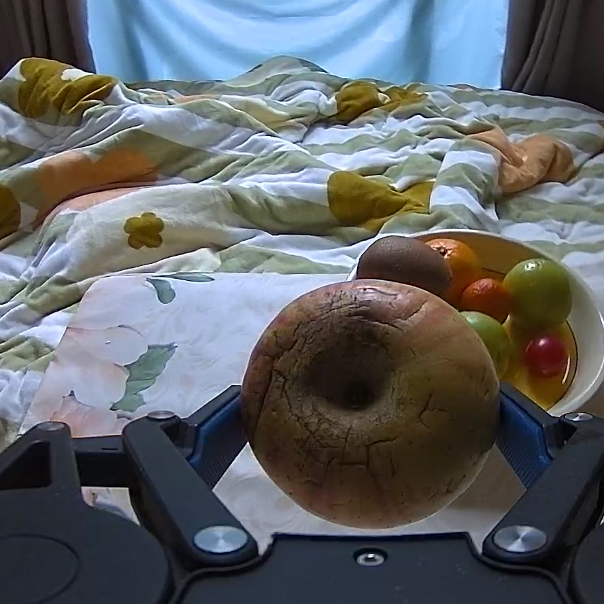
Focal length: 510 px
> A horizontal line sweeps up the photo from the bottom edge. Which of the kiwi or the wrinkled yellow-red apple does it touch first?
The wrinkled yellow-red apple
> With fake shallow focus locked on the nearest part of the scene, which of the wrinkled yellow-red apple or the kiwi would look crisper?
The wrinkled yellow-red apple
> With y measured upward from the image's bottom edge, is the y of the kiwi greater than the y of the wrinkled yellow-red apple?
Yes
